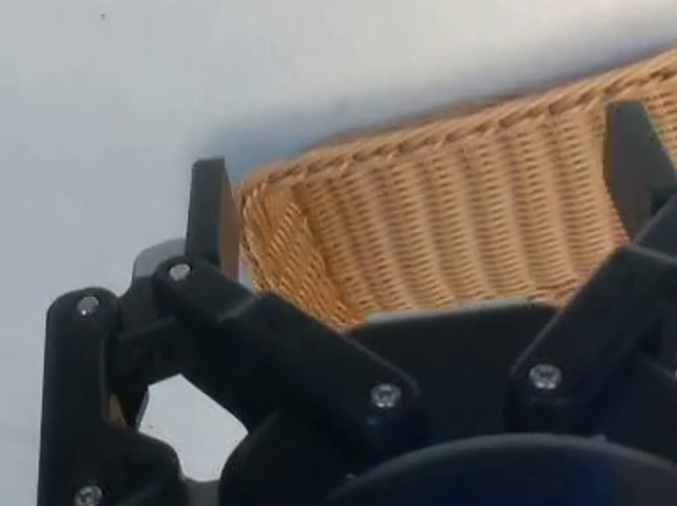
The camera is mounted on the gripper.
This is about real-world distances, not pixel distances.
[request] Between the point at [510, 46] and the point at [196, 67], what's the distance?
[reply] 16.8 cm
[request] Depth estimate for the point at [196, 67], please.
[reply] 58.5 cm
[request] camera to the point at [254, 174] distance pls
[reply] 55.5 cm
